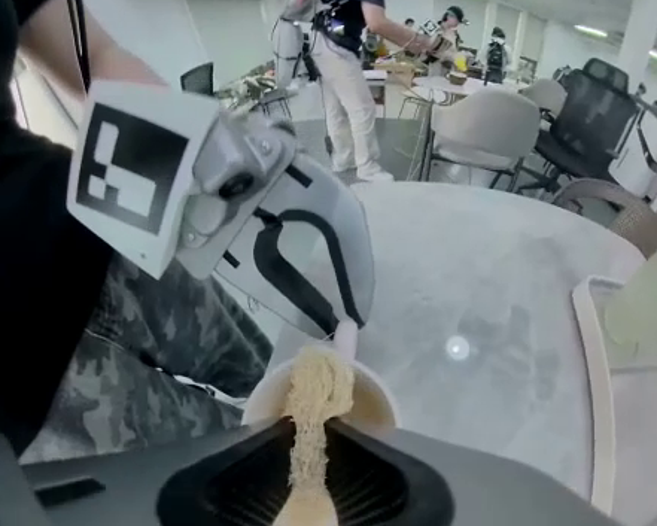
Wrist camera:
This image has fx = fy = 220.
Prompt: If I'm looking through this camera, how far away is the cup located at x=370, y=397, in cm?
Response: Looks like 11 centimetres.

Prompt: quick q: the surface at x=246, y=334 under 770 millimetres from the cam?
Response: Yep

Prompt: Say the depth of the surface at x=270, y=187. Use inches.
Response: Maybe 4 inches.

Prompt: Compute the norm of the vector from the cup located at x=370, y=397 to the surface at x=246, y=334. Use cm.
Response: It comes to 30 centimetres.

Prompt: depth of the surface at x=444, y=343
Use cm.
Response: Roughly 19 centimetres.

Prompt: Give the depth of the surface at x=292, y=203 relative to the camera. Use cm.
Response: Approximately 12 centimetres.

